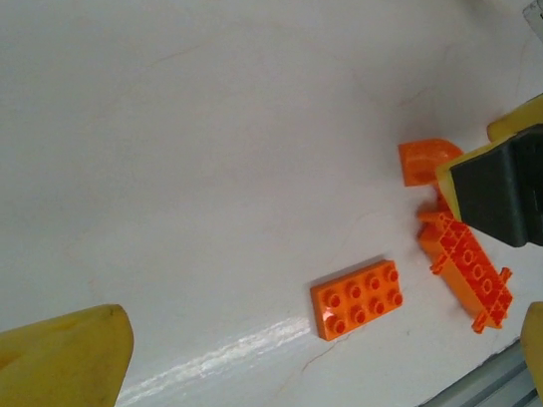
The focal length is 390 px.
the orange-red lego at column 346, row 302 grasp width - 31 millimetres
